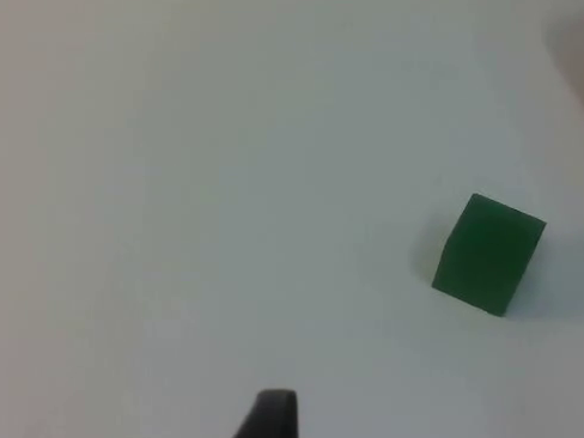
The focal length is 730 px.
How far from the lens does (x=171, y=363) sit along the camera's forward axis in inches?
17.39

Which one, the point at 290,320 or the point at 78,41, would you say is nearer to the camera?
the point at 290,320

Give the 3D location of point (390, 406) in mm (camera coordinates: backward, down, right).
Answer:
(-428, 110, 58)

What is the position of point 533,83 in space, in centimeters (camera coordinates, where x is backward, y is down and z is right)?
(-60.7, -11.2, 20.0)

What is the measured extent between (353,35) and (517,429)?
1.191 feet

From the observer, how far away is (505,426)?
42.3 centimetres

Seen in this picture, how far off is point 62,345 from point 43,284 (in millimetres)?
48

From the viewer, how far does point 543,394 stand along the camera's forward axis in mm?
436

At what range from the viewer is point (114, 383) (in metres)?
0.433

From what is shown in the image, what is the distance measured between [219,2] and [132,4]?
2.96 inches

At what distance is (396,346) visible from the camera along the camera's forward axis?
0.453 metres

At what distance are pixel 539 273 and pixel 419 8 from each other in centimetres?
29.0

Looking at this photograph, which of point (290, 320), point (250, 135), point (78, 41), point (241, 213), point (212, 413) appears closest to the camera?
point (212, 413)

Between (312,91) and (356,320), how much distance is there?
0.700 ft

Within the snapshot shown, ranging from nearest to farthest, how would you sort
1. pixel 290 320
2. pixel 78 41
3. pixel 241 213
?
pixel 290 320, pixel 241 213, pixel 78 41

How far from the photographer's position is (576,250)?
502 millimetres

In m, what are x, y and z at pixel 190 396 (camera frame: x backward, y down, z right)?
(-0.429, 0.104, -0.059)

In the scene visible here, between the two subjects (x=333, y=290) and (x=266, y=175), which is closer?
(x=333, y=290)

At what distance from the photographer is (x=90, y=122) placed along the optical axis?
1.850ft

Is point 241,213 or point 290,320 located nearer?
point 290,320

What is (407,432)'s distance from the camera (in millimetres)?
419

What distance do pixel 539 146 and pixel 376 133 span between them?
12.6 centimetres

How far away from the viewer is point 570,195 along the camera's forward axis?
20.97 inches
